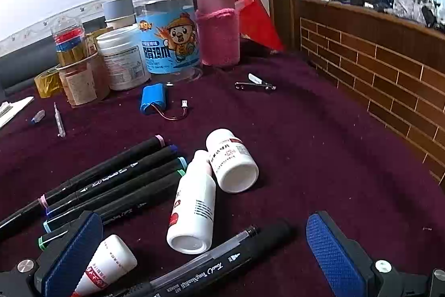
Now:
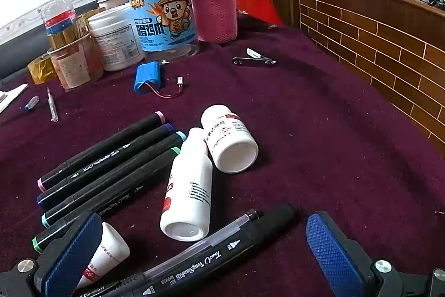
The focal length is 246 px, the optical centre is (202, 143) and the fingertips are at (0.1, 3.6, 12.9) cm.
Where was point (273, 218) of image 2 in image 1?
[270, 235]
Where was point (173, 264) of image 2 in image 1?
[178, 274]
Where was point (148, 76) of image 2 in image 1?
[154, 98]
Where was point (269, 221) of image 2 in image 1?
[266, 237]
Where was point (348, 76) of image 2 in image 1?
[345, 101]
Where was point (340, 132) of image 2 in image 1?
[336, 155]
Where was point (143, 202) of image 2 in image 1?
[148, 218]
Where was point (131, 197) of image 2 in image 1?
[134, 212]
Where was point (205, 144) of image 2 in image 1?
[210, 165]
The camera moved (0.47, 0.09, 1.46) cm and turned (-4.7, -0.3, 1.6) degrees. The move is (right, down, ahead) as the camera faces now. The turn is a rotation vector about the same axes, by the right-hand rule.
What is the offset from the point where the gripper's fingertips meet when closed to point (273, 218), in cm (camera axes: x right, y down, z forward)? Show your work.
Same point in image 1: (270, 235)
Lens distortion: too large to triangulate
Estimated depth: about 13.8 cm
Right of the camera: about 4.3 cm
Down from the camera: about 4.5 cm
Offset = (right, down, depth) - fingertips = (4.3, 4.5, 13.8) - (0.1, 3.6, 12.9) = (4.2, 0.9, 0.9) cm
Would the fingertips close on that exact spot? maybe
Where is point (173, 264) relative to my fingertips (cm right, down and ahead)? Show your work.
Same point in image 1: (178, 274)
Lens distortion: too large to triangulate
Estimated depth: about 12.8 cm
Right of the camera: about -1.7 cm
Down from the camera: about 6.9 cm
Offset = (right, down, depth) - fingertips = (-1.7, 6.9, 12.8) - (0.1, 3.6, 12.9) = (-1.8, 3.3, -0.1) cm
Would the fingertips close on that exact spot? no
